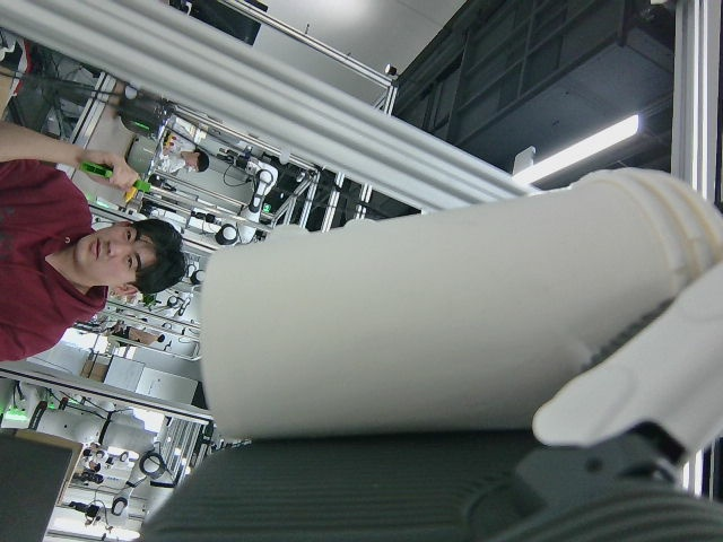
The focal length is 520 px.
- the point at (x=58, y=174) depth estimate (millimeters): 1328
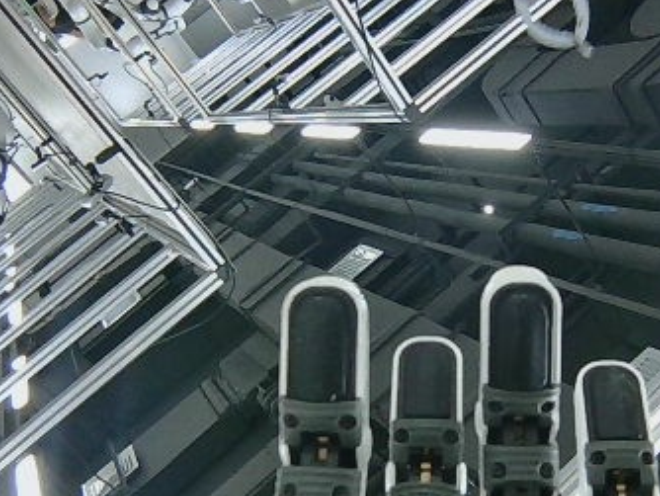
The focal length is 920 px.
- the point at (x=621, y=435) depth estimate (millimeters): 230
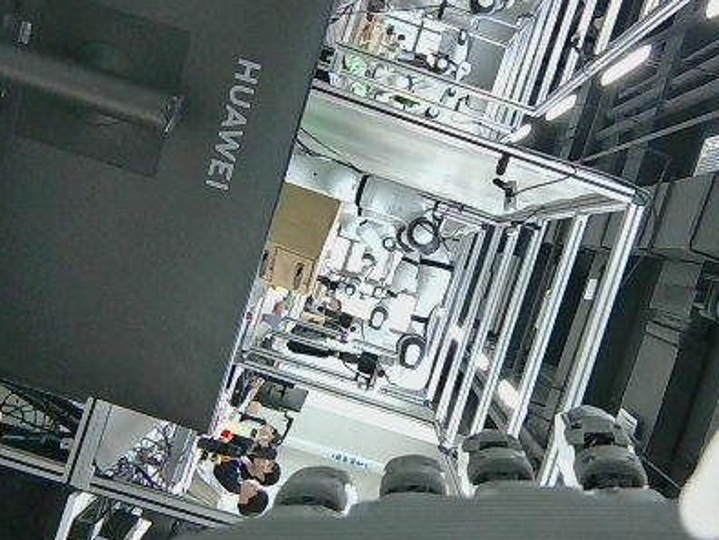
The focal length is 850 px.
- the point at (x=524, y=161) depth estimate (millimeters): 2161
